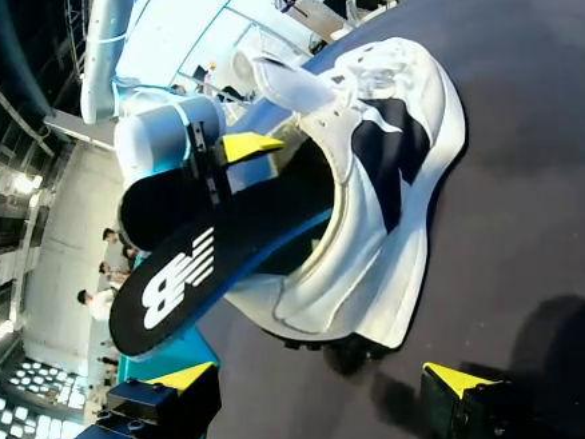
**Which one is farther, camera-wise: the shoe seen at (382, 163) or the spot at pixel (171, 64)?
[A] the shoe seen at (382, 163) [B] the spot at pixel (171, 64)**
B

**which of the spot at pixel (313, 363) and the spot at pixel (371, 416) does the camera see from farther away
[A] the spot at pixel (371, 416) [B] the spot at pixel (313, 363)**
B

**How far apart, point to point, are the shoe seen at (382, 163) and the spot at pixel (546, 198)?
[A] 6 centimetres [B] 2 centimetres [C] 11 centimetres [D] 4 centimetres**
C

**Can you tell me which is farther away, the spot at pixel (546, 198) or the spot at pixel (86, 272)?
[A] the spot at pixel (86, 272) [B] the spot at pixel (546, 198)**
A

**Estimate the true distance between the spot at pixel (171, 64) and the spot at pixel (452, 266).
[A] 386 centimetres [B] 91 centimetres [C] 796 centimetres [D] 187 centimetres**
A

